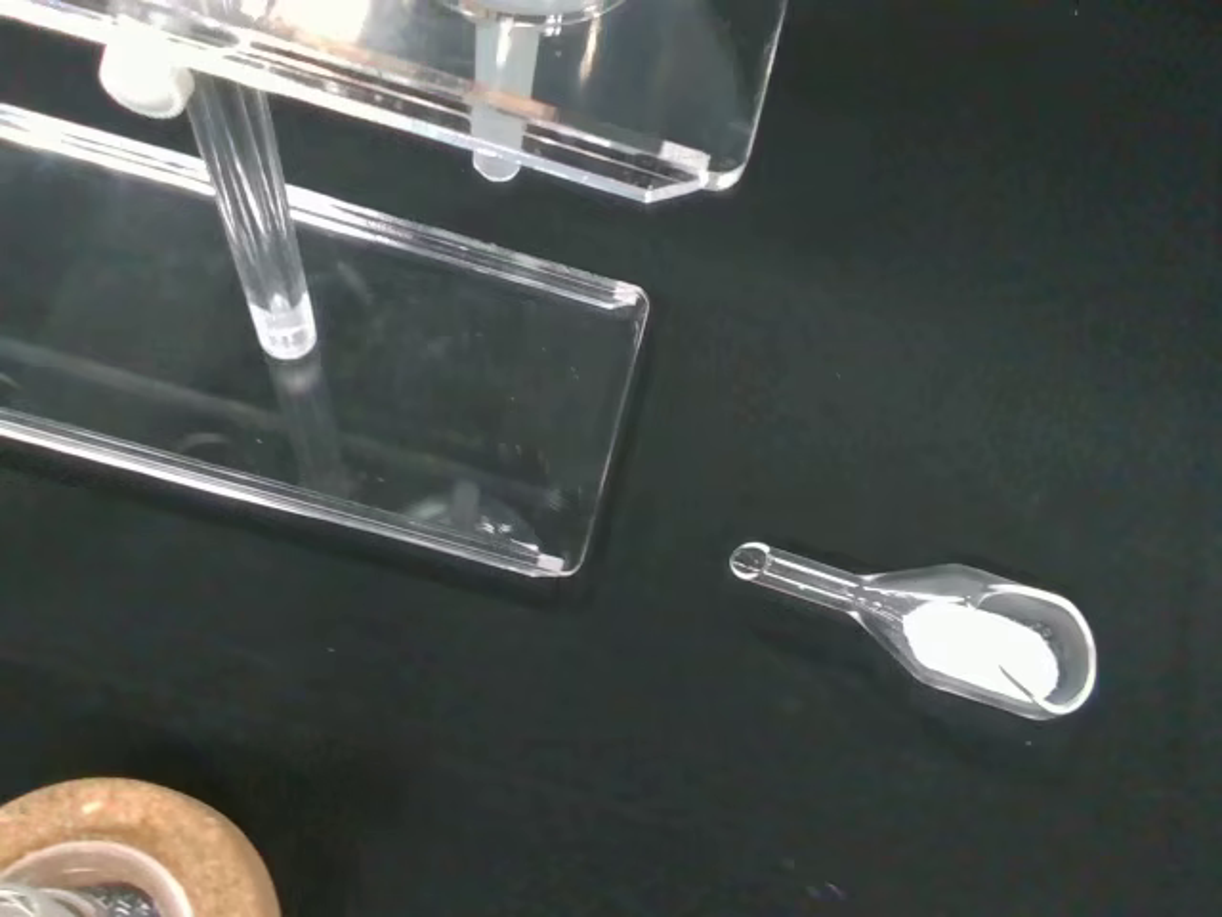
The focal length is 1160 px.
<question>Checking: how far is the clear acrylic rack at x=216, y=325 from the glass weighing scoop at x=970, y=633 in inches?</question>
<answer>9.3</answer>
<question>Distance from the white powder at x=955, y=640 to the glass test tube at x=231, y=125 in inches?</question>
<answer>9.1</answer>
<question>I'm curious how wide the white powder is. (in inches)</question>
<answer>0.8</answer>
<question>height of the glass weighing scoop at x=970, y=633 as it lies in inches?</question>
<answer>0.9</answer>
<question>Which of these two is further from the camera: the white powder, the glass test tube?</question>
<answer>white powder</answer>
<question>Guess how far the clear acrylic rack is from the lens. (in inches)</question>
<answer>13.4</answer>
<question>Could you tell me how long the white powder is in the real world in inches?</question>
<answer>1.9</answer>
